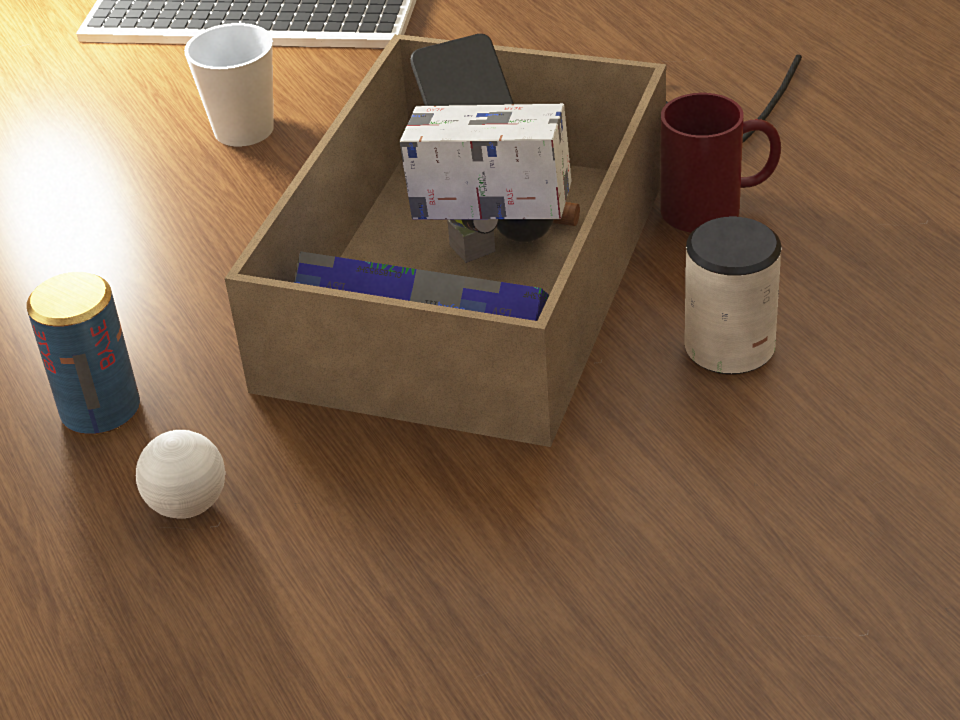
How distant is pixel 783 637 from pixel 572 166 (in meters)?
0.592

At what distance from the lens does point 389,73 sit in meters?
1.579

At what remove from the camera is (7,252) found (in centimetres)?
157.8

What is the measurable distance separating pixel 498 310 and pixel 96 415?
0.332m

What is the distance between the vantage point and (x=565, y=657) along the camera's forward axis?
1.175 meters

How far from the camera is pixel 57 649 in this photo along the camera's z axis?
1.211 meters

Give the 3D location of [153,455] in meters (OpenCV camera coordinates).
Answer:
(-0.242, 0.071, 1.265)

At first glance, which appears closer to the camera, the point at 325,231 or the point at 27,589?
the point at 27,589

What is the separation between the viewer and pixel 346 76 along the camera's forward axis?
69.89 inches

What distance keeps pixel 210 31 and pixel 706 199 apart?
20.70 inches

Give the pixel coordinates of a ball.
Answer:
(180, 474)

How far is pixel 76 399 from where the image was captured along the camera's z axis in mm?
1350

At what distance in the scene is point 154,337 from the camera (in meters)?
1.470

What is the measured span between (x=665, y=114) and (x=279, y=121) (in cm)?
42.4

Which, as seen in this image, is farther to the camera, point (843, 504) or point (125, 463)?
point (125, 463)

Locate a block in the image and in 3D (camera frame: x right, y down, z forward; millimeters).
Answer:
[470,242], at (-8, -104, 1503)

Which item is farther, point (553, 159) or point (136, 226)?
point (136, 226)

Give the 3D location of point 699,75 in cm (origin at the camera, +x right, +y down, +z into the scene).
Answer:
(22.3, -28.9, 173.2)

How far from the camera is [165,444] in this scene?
49.91 inches
